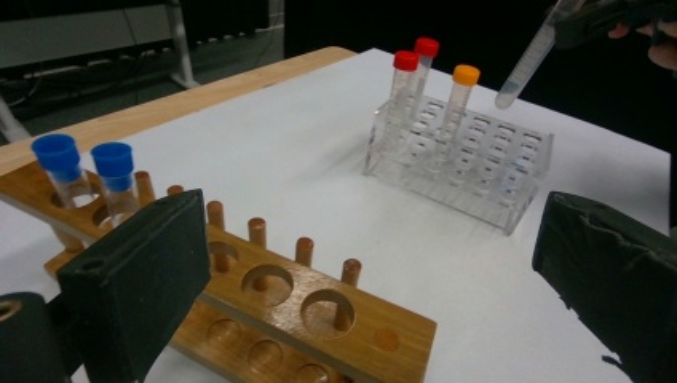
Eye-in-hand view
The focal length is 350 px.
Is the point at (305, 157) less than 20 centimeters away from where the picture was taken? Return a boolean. false
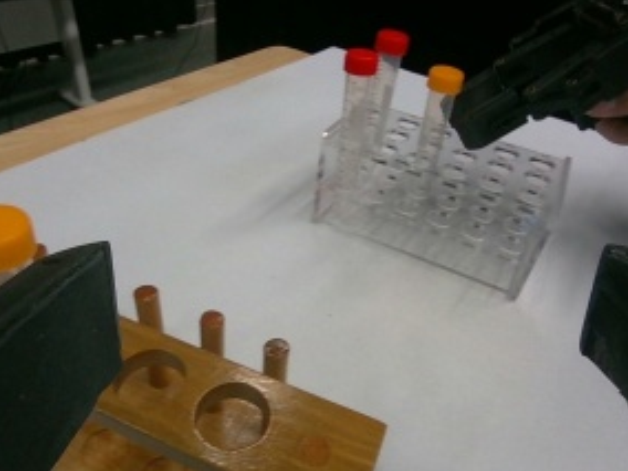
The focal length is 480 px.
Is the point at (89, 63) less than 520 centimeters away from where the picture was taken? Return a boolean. true
